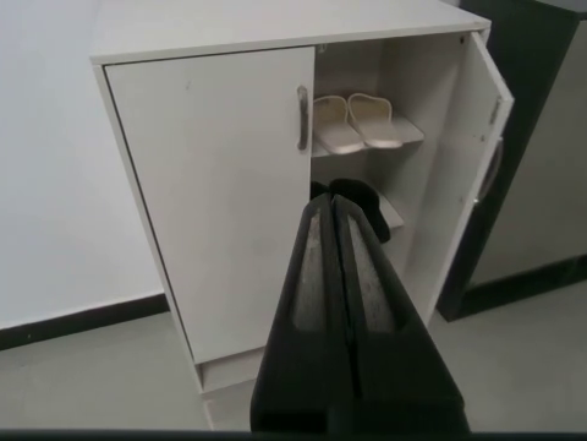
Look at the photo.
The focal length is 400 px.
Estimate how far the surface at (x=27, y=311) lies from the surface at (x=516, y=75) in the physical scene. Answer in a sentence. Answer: In the real scene, the surface at (x=516, y=75) and the surface at (x=27, y=311) are separated by 39 in, point to point.
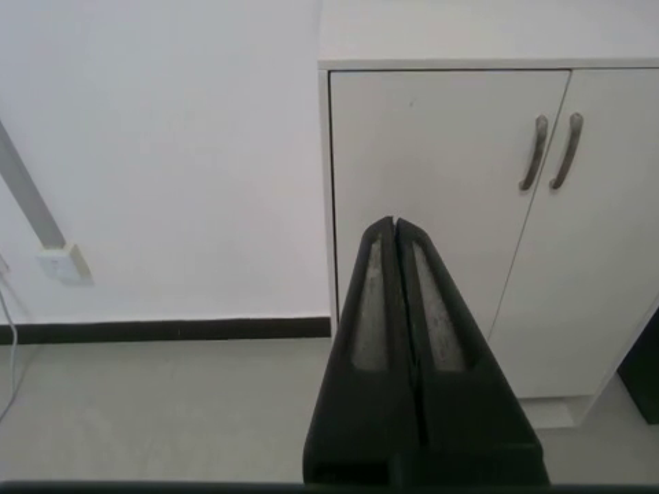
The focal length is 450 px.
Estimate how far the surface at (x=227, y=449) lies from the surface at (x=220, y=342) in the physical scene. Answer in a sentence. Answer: In the real scene, the surface at (x=220, y=342) and the surface at (x=227, y=449) are separated by 9 in, point to point.
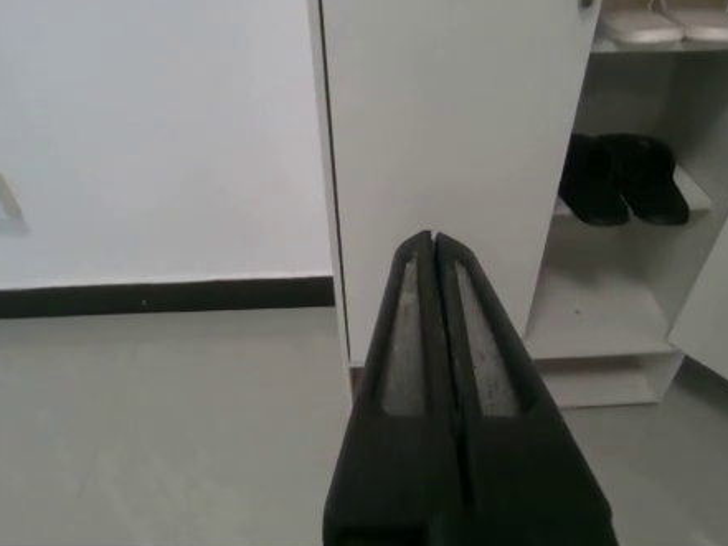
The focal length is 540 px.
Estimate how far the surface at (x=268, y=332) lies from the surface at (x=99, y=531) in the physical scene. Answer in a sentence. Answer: In the real scene, the surface at (x=99, y=531) and the surface at (x=268, y=332) are separated by 13 in, point to point.
